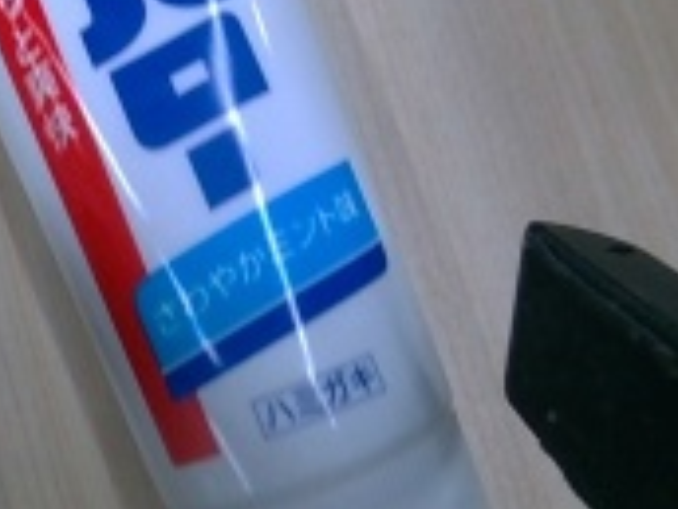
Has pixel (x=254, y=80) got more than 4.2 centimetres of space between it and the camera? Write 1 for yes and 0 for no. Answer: 1
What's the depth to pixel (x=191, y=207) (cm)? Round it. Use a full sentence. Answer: Looking through the camera, pixel (x=191, y=207) is about 10 centimetres away.
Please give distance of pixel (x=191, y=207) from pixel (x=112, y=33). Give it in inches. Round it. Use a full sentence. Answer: As the crow flies, pixel (x=191, y=207) to pixel (x=112, y=33) is 1 inch.
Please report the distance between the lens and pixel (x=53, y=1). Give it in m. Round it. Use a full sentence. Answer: From the lens, pixel (x=53, y=1) is about 0.10 metres away.
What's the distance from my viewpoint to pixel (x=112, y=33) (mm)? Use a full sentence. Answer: The range from the camera to pixel (x=112, y=33) is 101 millimetres.
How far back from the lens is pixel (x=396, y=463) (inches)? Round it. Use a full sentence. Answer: The distance from the camera to pixel (x=396, y=463) is 4 inches.
